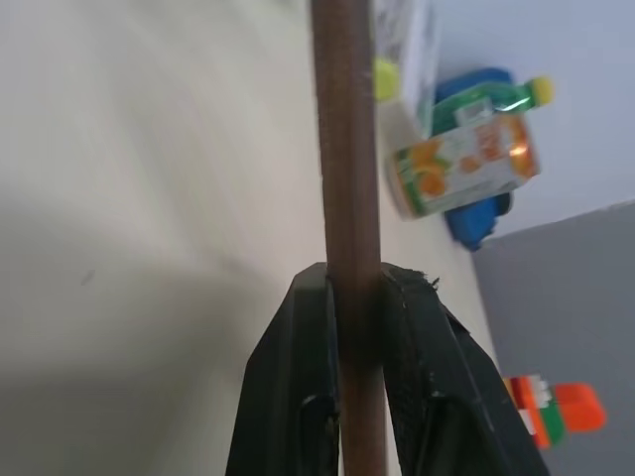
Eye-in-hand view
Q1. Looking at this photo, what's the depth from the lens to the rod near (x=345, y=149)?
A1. 0.078 m

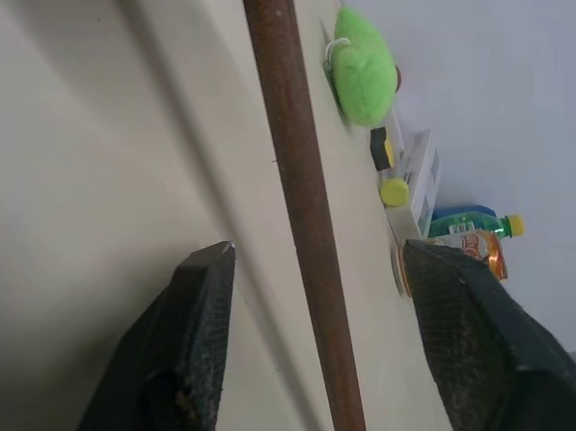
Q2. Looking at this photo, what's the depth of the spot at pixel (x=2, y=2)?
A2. 0.076 m

